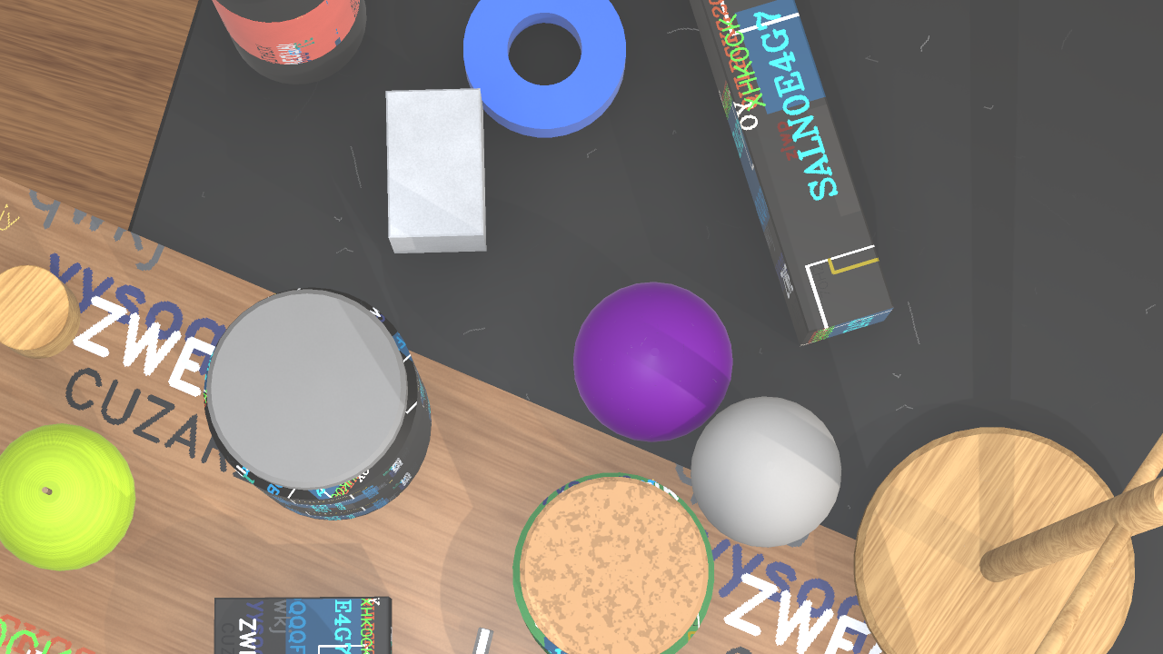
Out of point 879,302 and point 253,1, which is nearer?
point 253,1

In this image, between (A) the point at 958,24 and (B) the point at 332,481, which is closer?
(B) the point at 332,481

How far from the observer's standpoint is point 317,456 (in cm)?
114.0

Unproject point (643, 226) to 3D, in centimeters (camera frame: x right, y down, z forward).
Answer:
(2.7, -4.3, 129.6)

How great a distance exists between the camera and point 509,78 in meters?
1.285

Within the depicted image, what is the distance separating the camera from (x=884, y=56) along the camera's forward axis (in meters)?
1.306

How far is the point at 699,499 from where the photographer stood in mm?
1240

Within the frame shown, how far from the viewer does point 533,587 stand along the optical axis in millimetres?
1152

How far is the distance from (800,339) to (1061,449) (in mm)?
120

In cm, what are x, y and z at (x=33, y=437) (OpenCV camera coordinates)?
(-22.5, 4.5, 123.6)

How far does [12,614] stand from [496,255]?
0.256 meters

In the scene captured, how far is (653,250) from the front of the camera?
1.295m

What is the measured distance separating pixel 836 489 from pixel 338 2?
28.5 cm

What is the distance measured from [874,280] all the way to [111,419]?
1.081 ft

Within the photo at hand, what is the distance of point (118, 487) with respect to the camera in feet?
4.052

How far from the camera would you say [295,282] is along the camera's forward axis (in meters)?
1.293

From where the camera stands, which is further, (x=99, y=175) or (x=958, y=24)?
(x=99, y=175)
